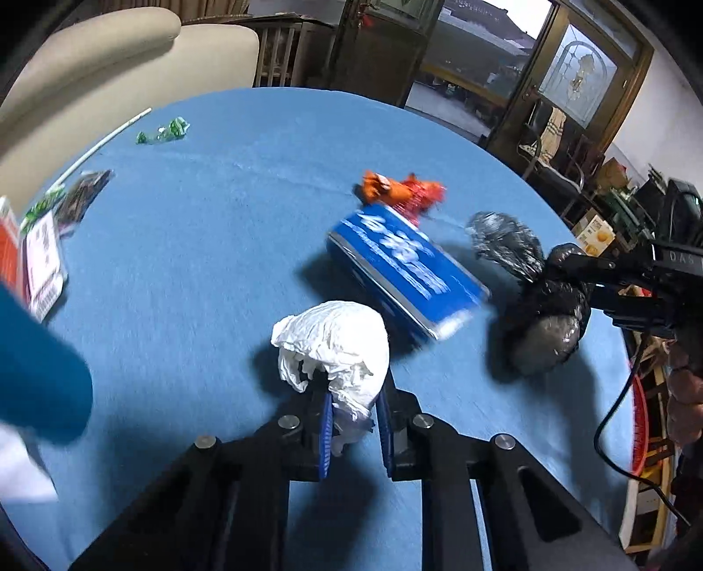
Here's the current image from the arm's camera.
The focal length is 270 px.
Distance of the orange wrapper near [402, 191] from the lens? [cm]
19.8 centimetres
please estimate depth for the crumpled white tissue near [338, 347]
[cm]
9.6 centimetres
how far the blue carton near [404, 268] from the crumpled white tissue near [338, 347]
[cm]
5.6 centimetres
How far off is point [275, 353] from the blue table near [211, 229]? [cm]
10.9 centimetres
Depth of the blue carton near [404, 268] from the viewer? [cm]
12.9 centimetres
Compute the depth of the green wrapper near [162, 132] in camera coordinates. [cm]
25.3 centimetres
How far does the blue table near [211, 229] lie from the point of view of this shot? [cm]
17.5 centimetres
